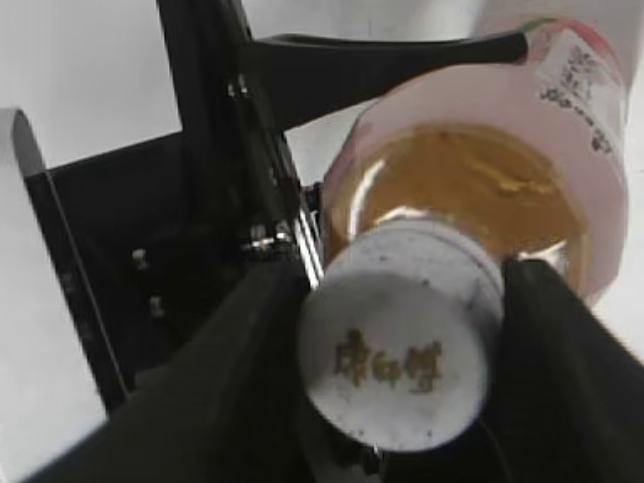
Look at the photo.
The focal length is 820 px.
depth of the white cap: 107 millimetres.
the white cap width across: 26 millimetres.
